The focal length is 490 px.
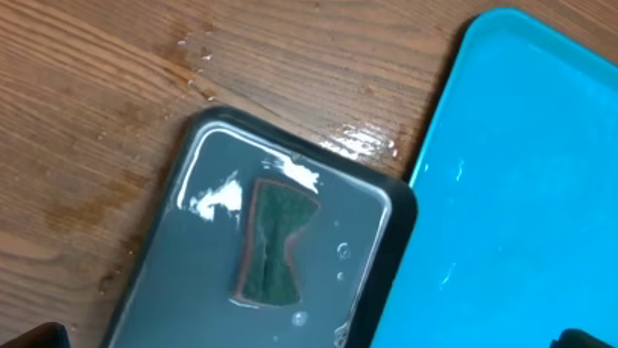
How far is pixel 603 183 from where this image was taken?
1.565ft

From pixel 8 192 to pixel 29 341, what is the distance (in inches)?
12.32

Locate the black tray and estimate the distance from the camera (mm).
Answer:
[151, 281], 366 mm

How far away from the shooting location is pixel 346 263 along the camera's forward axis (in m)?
0.405

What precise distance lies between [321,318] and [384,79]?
207 millimetres

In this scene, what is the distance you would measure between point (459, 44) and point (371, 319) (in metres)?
0.254

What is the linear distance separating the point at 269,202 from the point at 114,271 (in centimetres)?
12.6

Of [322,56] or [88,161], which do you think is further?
[322,56]

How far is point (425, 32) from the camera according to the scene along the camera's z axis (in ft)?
1.430

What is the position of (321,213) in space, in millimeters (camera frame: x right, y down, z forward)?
(10, 32, 401)

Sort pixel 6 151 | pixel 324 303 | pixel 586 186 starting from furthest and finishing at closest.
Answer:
pixel 586 186 > pixel 324 303 > pixel 6 151

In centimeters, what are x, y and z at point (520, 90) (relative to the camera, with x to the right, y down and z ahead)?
(19.6, -7.7, 45.5)

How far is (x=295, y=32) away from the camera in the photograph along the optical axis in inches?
15.96

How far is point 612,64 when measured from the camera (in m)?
0.467

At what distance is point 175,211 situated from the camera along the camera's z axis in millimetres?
372

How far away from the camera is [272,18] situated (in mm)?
401

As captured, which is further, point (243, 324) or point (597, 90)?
point (597, 90)

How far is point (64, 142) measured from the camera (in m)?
0.358
